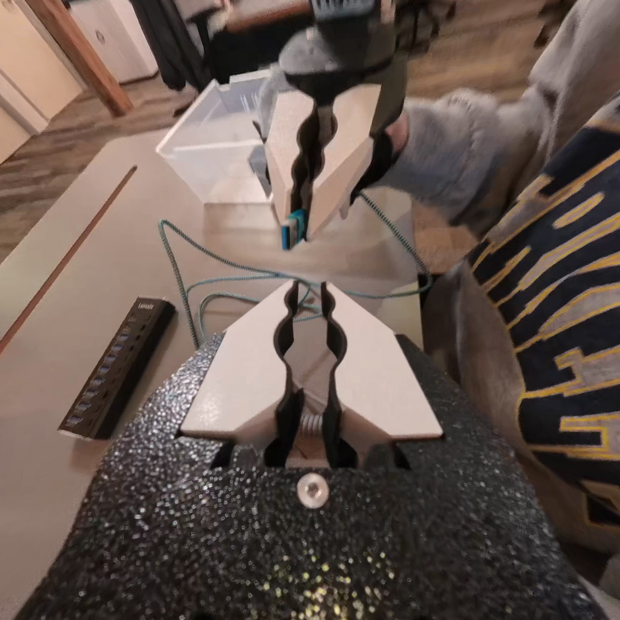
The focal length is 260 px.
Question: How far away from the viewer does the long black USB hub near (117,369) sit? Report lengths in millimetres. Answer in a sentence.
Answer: The long black USB hub near (117,369) appears at a camera distance of 294 millimeters.

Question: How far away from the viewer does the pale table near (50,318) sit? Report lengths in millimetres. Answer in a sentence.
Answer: The pale table near (50,318) appears at a camera distance of 397 millimeters.

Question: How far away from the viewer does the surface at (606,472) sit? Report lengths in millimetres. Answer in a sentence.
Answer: The surface at (606,472) appears at a camera distance of 152 millimeters.

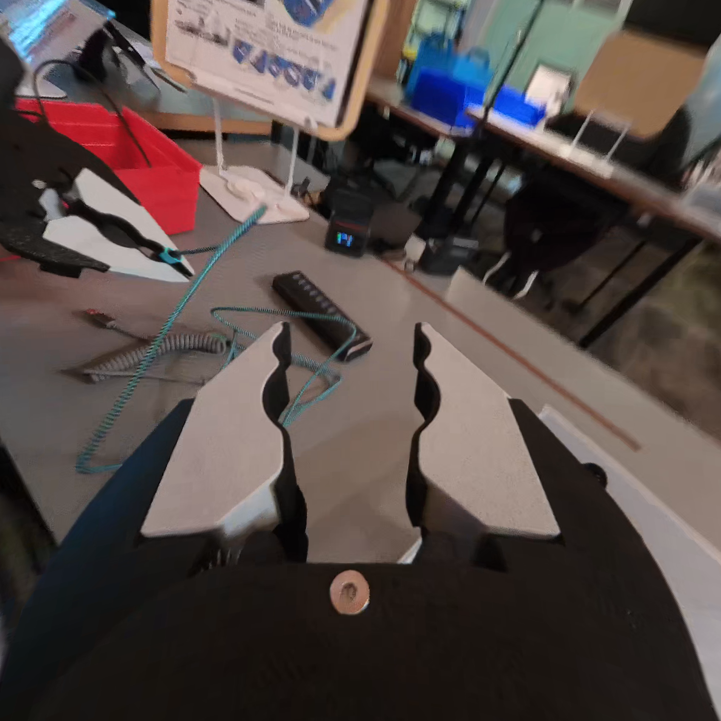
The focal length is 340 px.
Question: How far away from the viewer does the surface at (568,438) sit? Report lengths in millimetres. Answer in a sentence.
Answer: The surface at (568,438) appears at a camera distance of 343 millimeters.

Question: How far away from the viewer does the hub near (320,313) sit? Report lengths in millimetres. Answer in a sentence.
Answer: The hub near (320,313) appears at a camera distance of 466 millimeters.

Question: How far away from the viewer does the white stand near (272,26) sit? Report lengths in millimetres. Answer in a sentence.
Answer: The white stand near (272,26) appears at a camera distance of 516 millimeters.

